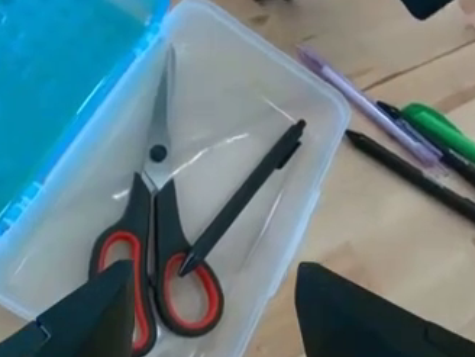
Q1. Would the red-handled scissors at (155, 186) have to move leftward in the picture to reach its centre?
A1. No.

Q2. Suppose the picture is reflected across a vertical line. Would the red-handled scissors at (155, 186) then sit to the left or right of the green marker at (422, 116)?
A2. Right.

Q3. Suppose the picture is shown in a mirror. Does the green marker at (422, 116) then appear on the right?
A3. No.

Q4. A horizontal line sweeps down the photo from the top edge. Which of the red-handled scissors at (155, 186) or the green marker at (422, 116) does it touch first?
A4. The green marker.

